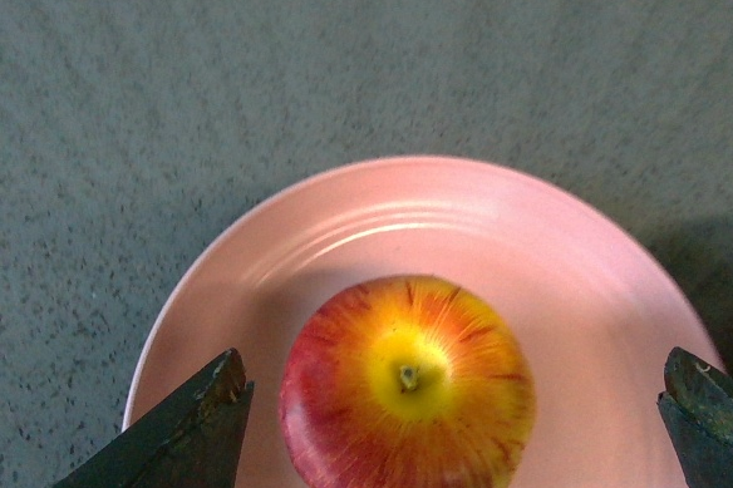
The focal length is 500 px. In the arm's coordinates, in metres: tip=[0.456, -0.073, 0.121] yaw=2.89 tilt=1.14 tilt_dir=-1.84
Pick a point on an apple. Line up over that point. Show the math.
Apple: pixel (408, 404)
Where the gripper would land: (430, 394)
Error right in the image ≈ -0.006 m
Error up in the image ≈ -0.002 m
Image right, in the arm's axes = (cos(yaw), sin(yaw)) = (cos(2.89), sin(2.89)) = (-0.969, 0.249)
Image up, in the arm's axes = (-sin(yaw), cos(yaw)) = (-0.249, -0.969)
Move = error right * image right + error up * image up = -0.006 * (-0.969, 0.249) + (-0.002) * (-0.249, -0.969) = (0.006, 0.000) m
Target = tip + move = (0.456, -0.073) + (0.006, 0.000) = (0.462, -0.073) m
Distance to move = sqrt(0.006^2 + 0.000^2) = 0.006 m
Already lined up (within 0.02 m)? 0.006 < 0.02, so yes
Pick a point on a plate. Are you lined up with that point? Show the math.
Plate: pixel (565, 320)
Where the gripper would land: (430, 394)
Error right in the image ≈ 0.062 m
Error up in the image ≈ 0.052 m
Image right, in the arm's axes = (cos(yaw), sin(yaw)) = (cos(2.89), sin(2.89)) = (-0.969, 0.249)
Image up, in the arm's axes = (-sin(yaw), cos(yaw)) = (-0.249, -0.969)
Move = error right * image right + error up * image up = 0.062 * (-0.969, 0.249) + 0.052 * (-0.249, -0.969) = (-0.073, -0.035) m
Target = tip + move = (0.456, -0.073) + (-0.073, -0.035) = (0.383, -0.108) m
Distance to move = sqrt((-0.073)^2 + (-0.035)^2) = 0.081 m
Lined up (within 0.02 m)? 0.081 >= 0.02, so no
